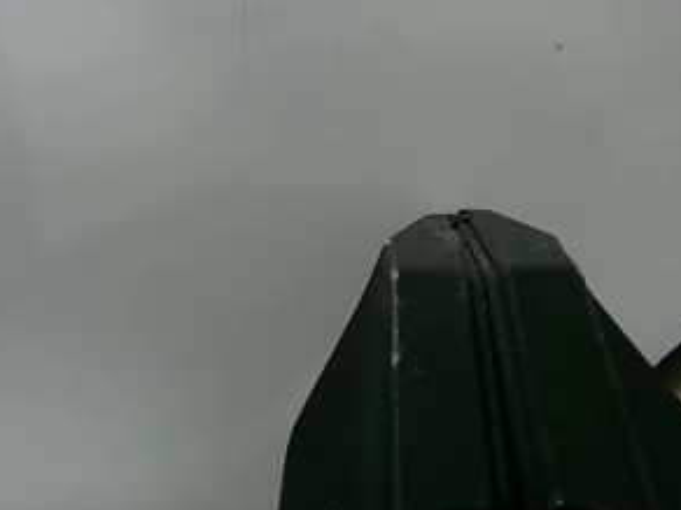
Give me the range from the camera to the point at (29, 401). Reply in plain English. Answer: The picture puts the point at (29, 401) at a depth of 8.9 cm.
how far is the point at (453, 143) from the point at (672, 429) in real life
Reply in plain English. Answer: Between the point at (672, 429) and the point at (453, 143), the distance is 5.3 cm.
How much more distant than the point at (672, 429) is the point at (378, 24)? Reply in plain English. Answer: The front-to-back separation from the point at (672, 429) back to the point at (378, 24) is 3.7 cm.
